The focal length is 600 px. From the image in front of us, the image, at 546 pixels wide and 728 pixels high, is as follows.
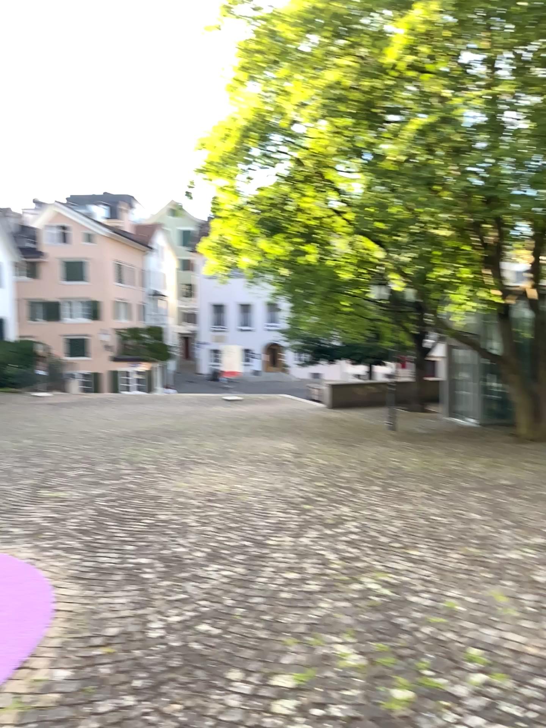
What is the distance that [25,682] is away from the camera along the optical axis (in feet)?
8.34

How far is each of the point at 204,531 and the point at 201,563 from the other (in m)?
0.76

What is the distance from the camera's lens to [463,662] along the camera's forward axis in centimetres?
256

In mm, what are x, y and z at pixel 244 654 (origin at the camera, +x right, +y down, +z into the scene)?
(-122, 1332, 2699)

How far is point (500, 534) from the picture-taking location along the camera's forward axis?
442 centimetres

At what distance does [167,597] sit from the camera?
342cm

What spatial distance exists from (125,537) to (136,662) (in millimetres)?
2126

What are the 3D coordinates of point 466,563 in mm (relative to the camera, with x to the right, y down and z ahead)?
(1227, 1306, 3811)

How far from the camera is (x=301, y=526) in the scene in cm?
480

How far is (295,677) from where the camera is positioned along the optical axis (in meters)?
2.49

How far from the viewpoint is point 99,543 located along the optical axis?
4.60 meters

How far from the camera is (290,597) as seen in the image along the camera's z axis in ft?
10.9

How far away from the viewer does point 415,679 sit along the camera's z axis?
2445mm

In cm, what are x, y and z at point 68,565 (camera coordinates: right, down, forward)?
(-137, 141, 406)
